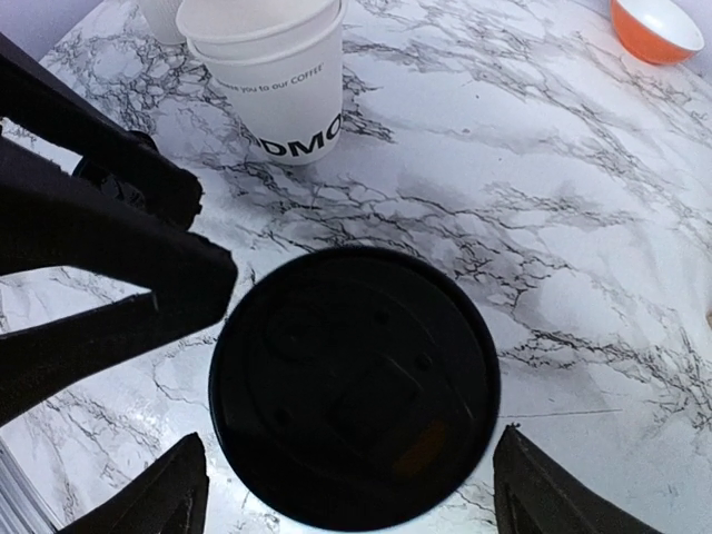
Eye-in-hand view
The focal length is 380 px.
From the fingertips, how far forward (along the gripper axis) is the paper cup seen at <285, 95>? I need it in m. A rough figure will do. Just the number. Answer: 0.15
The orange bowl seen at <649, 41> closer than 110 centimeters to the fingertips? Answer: yes
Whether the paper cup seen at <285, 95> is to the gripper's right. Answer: no
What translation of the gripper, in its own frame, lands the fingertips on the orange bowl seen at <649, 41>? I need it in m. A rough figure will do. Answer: right by 0.30, up by 0.17, forward by 0.26
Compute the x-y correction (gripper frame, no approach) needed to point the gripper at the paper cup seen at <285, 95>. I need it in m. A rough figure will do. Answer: left by 0.03, up by 0.09
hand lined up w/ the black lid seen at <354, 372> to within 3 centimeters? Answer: yes
